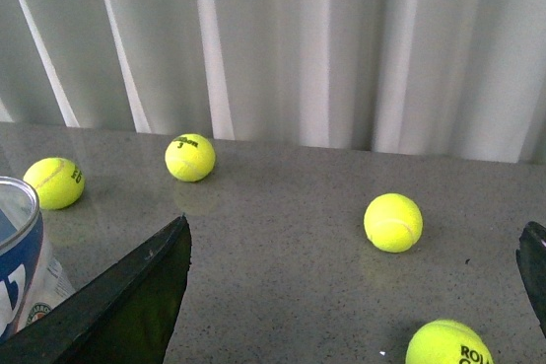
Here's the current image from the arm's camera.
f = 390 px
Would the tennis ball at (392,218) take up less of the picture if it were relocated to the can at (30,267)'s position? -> no
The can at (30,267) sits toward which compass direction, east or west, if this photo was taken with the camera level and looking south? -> east
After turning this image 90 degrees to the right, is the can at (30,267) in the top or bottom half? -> top
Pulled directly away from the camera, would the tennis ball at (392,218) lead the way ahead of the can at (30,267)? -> yes
